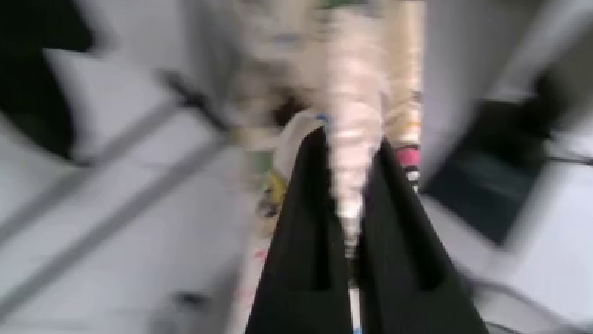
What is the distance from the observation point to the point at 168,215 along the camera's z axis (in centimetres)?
111.4

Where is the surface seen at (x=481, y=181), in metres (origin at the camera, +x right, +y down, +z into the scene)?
(0.252, 0.020, 0.658)

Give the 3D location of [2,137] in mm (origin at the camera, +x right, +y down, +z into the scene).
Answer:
(-724, -73, 1184)

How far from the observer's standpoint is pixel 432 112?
1.322 meters

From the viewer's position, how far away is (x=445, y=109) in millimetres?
1338

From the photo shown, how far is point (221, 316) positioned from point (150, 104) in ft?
1.904

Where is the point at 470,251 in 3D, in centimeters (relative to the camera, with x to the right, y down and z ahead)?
(21.8, 10.6, 60.7)

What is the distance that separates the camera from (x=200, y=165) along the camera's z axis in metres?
1.184

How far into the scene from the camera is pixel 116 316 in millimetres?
997

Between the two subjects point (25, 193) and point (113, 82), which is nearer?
point (25, 193)

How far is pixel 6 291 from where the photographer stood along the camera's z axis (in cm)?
100.6

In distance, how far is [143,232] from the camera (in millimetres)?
1089

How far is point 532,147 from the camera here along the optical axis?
64.0 centimetres

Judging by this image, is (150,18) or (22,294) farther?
(150,18)

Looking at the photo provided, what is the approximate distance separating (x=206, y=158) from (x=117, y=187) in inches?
8.61

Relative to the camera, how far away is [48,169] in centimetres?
115.2

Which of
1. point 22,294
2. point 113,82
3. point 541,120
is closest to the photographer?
point 541,120

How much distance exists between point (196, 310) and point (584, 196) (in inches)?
38.17

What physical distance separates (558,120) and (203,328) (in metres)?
0.765

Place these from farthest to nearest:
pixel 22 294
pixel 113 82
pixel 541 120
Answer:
pixel 113 82 > pixel 22 294 > pixel 541 120

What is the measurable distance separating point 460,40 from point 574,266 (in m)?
0.734

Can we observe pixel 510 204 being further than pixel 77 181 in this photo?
No

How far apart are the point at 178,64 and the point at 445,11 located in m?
0.856
